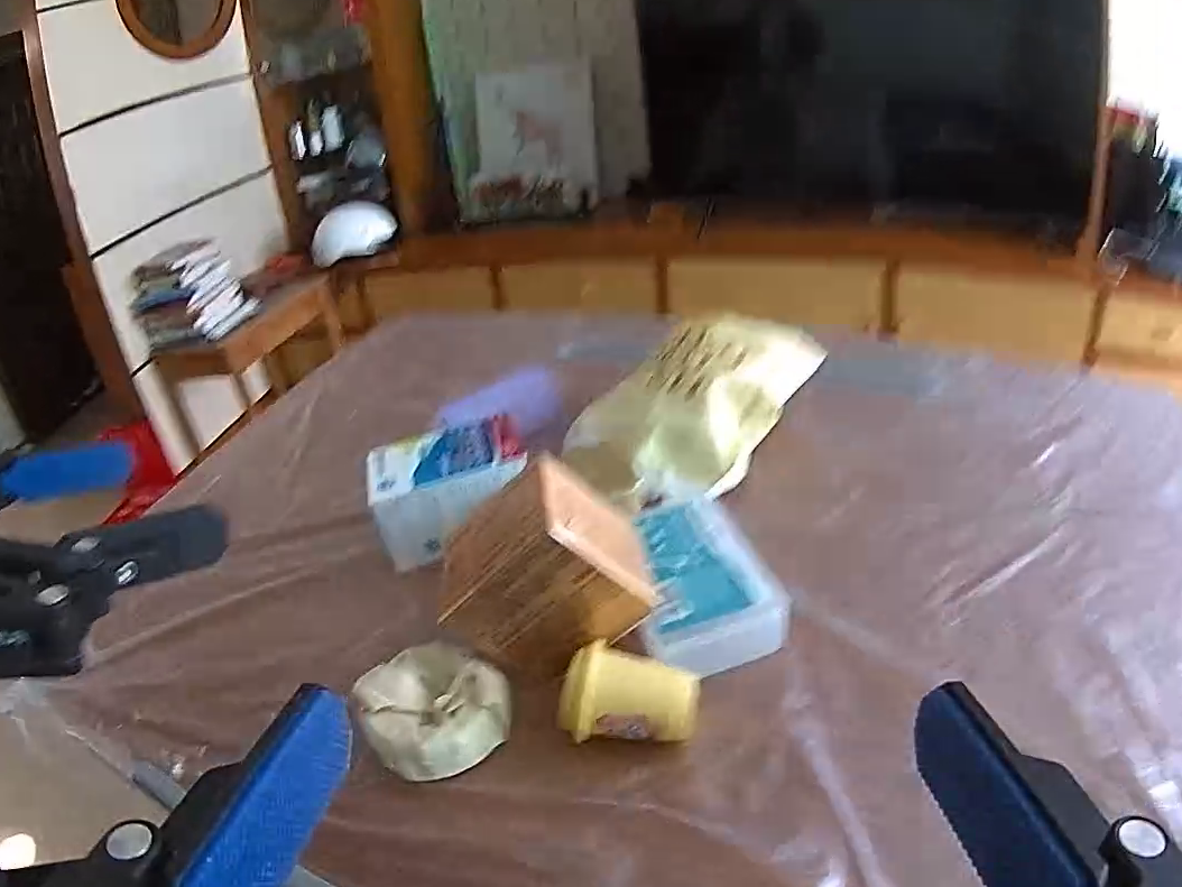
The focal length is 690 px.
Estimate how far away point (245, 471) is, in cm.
41.3
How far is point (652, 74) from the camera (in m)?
1.51
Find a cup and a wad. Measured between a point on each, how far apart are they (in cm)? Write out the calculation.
Cup: pixel (627, 699), depth ≈ 23.0 cm
Wad: pixel (436, 715), depth ≈ 22.9 cm
Difference in the image plane ≈ 6.8 cm
Depth difference = 23.0 − 22.9 = 0.1 cm
Total distance = √(difference in the image plane² + depth difference²) = √(6.8² + 0.1²) = 6.8 cm
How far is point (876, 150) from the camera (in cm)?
153.3
